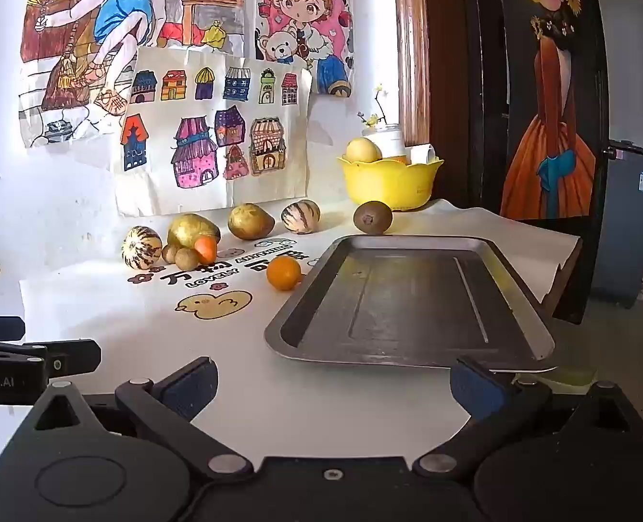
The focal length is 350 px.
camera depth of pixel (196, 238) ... 0.428 m.
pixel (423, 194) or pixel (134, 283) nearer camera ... Pixel (134, 283).
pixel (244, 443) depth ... 0.164 m.
